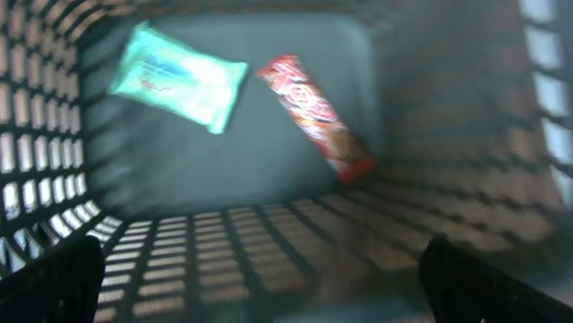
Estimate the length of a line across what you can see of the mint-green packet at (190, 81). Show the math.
Physical size ~ 13.4 cm
Edge pixels: (123, 56), (235, 99)
Apparent size = sqrt((235 - 123)**2 + (99 - 56)**2) = 120 px
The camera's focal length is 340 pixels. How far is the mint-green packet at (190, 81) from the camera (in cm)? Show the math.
Depth = focal length * physical size / apparent size = 340 * 13.4 / 120 = 38.0 cm
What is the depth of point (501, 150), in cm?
26.4
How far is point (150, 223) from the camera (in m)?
0.36
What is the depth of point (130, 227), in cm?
34.1
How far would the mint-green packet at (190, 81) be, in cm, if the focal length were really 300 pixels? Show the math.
Depth = focal length * physical size / apparent size = 300 * 13.4 / 120 = 33.5 cm
